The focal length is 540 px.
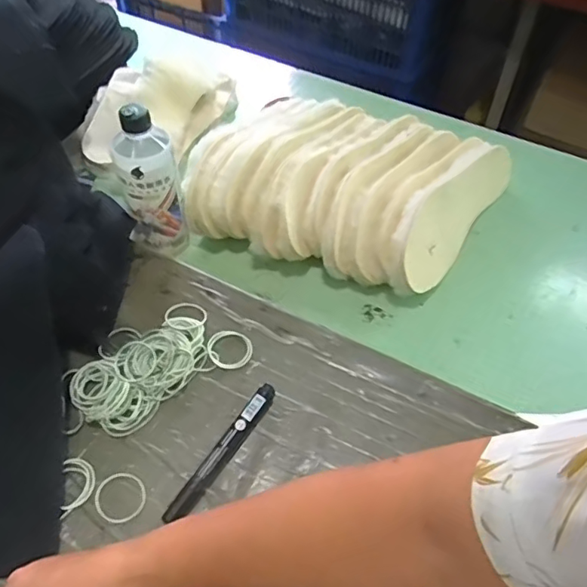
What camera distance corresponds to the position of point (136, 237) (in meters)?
0.637

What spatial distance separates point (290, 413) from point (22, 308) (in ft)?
0.875

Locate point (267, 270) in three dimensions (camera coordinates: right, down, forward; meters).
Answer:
(-0.031, -0.028, 0.647)

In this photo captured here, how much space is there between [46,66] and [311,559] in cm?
61.0

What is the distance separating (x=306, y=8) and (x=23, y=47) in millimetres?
1111

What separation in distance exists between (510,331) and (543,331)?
0.119 feet

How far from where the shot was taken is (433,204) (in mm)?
633

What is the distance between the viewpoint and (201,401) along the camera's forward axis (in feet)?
1.660

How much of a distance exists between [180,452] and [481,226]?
46.2cm

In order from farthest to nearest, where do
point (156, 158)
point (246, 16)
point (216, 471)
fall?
point (246, 16)
point (156, 158)
point (216, 471)

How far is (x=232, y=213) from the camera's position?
63.3 centimetres

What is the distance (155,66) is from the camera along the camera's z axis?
80.2 cm

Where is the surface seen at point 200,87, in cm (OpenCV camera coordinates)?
(-14.3, -31.6, 82.7)

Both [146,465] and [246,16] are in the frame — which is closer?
[146,465]

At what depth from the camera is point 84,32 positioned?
0.771 m

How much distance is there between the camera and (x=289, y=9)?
156.7 cm

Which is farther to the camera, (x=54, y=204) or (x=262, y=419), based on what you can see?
(x=54, y=204)

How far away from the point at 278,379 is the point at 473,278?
287 mm

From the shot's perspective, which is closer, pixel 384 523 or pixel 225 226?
pixel 384 523

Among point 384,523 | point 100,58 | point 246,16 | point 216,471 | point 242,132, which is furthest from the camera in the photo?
point 246,16

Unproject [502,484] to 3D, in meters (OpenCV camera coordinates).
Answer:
(0.114, 0.104, 0.293)

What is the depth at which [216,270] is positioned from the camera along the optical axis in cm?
66.4

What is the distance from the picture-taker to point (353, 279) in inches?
24.38
